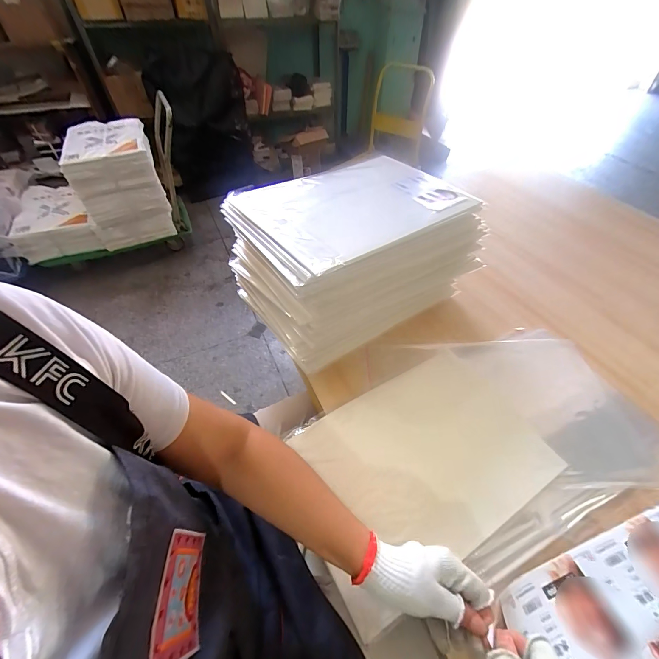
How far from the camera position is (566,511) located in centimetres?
42.8

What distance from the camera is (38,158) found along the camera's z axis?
183.8 centimetres

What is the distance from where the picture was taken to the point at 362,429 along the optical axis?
20.29 inches

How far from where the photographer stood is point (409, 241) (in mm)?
485

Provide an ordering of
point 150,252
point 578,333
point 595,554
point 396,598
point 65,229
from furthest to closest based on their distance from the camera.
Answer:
point 150,252 > point 65,229 > point 578,333 > point 595,554 > point 396,598

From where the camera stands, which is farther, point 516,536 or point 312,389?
point 312,389

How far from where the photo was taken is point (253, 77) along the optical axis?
2.03m

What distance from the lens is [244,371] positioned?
1.54 m

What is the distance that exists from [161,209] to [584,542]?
1.98m

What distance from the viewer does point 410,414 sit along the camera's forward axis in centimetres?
53.1

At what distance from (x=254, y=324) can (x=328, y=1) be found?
1739 mm

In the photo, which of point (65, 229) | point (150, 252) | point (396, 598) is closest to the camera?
point (396, 598)

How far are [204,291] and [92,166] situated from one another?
2.435 ft

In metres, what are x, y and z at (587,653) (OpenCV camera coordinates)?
(0.278, 0.348, 0.334)

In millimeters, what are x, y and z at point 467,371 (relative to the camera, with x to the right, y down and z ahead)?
(253, 76, 569)

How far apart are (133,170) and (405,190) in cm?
142.7

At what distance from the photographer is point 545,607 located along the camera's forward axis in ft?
1.19

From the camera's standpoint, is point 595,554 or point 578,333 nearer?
point 595,554

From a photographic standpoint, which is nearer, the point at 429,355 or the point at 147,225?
the point at 429,355

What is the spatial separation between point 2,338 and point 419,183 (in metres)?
0.61

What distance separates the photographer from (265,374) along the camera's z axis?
5.136ft

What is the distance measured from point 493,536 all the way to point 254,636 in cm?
30.9

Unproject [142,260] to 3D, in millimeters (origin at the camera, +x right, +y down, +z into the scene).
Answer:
(-1092, -408, 1930)
